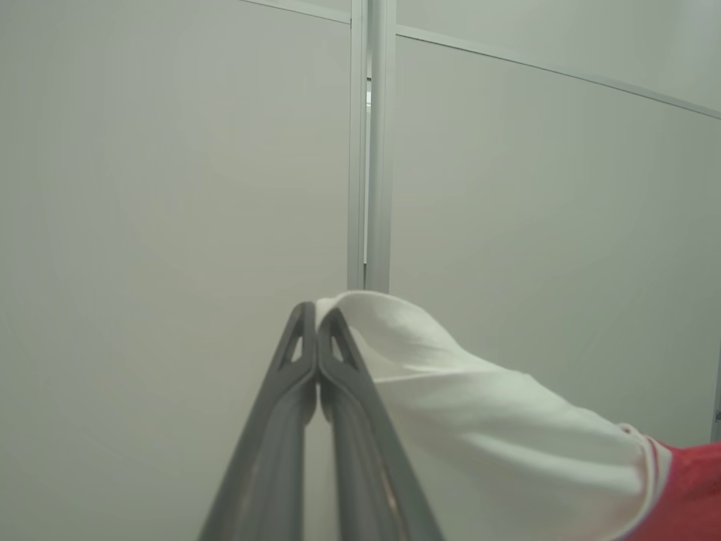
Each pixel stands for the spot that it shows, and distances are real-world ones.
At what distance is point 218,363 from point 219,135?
0.32 meters

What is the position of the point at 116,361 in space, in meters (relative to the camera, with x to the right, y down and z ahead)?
(-0.320, 0.120, 0.456)

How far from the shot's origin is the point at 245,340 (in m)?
0.53

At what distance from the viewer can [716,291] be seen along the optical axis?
96.0cm

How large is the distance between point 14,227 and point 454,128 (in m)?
0.66

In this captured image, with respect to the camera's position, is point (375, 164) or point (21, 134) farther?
point (375, 164)

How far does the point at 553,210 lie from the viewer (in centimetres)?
74.8

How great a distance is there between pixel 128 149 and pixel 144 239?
11.8cm

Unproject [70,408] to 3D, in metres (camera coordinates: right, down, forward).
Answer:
(-0.371, 0.179, 0.435)

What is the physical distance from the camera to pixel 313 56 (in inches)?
21.28

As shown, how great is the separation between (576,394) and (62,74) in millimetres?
1020

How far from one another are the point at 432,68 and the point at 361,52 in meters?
0.13

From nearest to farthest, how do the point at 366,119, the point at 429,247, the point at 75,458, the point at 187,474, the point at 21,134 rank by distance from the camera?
the point at 21,134
the point at 75,458
the point at 187,474
the point at 366,119
the point at 429,247

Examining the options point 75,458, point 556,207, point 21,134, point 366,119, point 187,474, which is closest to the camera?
point 21,134

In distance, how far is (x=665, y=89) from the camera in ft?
2.77

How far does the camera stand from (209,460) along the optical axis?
20.13 inches

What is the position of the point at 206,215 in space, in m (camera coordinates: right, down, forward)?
(-0.214, -0.076, 0.493)

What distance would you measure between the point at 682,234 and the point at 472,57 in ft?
2.17

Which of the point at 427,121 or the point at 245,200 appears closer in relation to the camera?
the point at 245,200

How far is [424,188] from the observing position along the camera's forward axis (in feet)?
2.10

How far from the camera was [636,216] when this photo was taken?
837mm

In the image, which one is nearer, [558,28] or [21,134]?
[21,134]

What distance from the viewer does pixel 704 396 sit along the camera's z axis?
0.96 m
